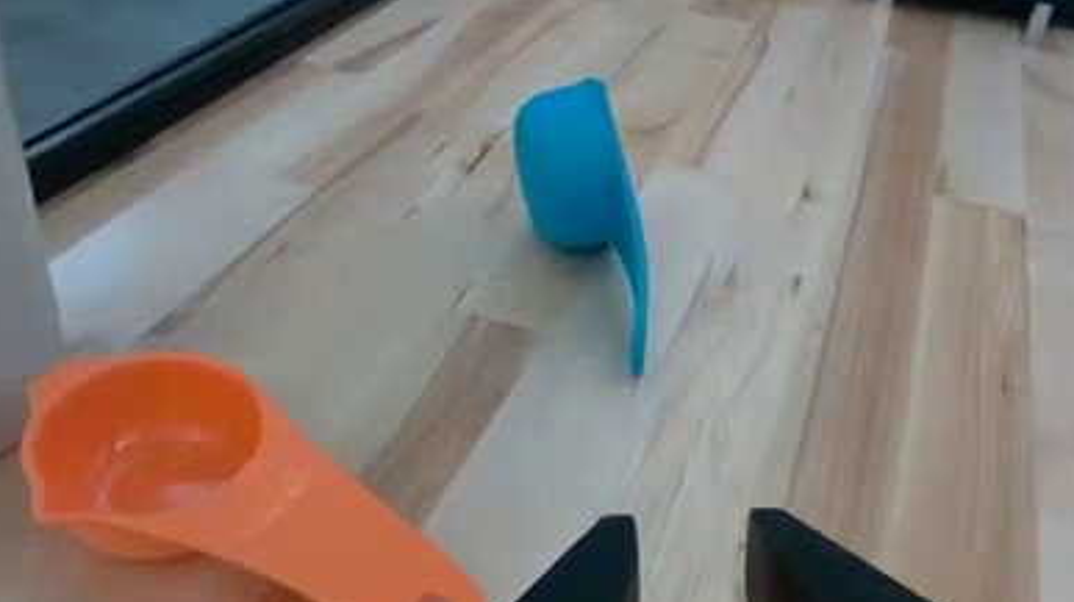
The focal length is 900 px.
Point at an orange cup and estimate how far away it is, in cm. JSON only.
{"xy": [176, 470], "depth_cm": 26.1}
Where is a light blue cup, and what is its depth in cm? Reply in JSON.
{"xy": [578, 190], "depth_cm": 34.4}
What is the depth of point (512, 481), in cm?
28.0
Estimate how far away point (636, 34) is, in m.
0.569
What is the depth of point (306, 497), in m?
0.237
